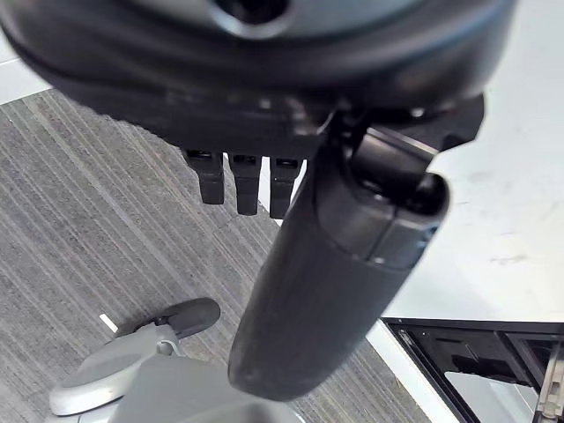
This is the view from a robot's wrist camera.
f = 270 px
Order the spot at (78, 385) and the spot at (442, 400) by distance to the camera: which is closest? I'd say the spot at (78, 385).
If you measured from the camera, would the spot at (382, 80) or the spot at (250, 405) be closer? The spot at (382, 80) is closer.
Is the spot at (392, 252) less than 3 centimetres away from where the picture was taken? Nope
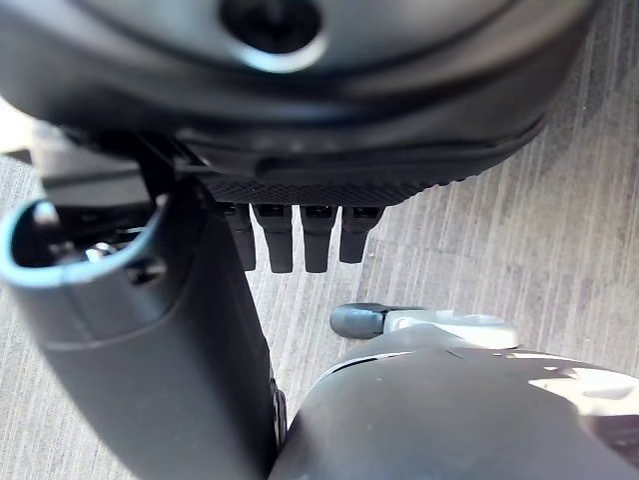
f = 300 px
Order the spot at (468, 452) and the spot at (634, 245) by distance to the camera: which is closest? I'd say the spot at (468, 452).
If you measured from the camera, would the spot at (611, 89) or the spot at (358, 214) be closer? The spot at (358, 214) is closer.
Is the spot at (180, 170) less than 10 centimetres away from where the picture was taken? Yep
